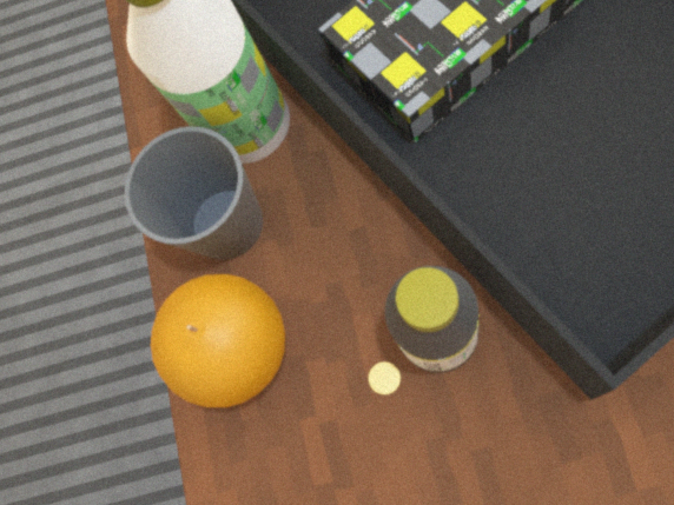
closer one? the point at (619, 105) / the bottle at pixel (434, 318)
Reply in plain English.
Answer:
Of the bottle at pixel (434, 318) and the point at (619, 105), the one nearer the lens is the bottle at pixel (434, 318).
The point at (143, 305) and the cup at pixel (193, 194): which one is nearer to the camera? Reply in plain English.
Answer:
For the point at (143, 305) versus the cup at pixel (193, 194), closer to the camera is the cup at pixel (193, 194).
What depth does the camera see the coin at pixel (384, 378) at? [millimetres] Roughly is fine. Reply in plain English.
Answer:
The camera is separated from the coin at pixel (384, 378) by 440 millimetres.
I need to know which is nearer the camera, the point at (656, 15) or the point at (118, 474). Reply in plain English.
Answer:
Between the point at (656, 15) and the point at (118, 474), the one closer to the camera is the point at (656, 15).
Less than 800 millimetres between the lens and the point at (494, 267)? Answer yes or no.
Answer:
Yes
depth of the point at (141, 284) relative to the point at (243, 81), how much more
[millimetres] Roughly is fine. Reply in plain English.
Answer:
How much farther the point at (141, 284) is than the point at (243, 81) from the camera: 1073 millimetres.
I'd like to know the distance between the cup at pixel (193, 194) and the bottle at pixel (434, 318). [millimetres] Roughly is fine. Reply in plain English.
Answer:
Going straight from the cup at pixel (193, 194) to the bottle at pixel (434, 318) covers 223 millimetres.
